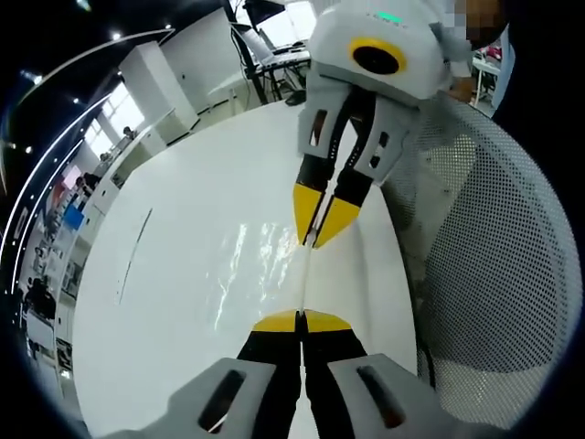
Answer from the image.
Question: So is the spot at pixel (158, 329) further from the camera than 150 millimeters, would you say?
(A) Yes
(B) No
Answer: (A) Yes

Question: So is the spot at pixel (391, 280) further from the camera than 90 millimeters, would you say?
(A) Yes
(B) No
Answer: (A) Yes

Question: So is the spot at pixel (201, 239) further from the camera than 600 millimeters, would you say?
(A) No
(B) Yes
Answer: (A) No

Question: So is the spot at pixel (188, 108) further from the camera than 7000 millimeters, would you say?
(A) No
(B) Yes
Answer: (A) No

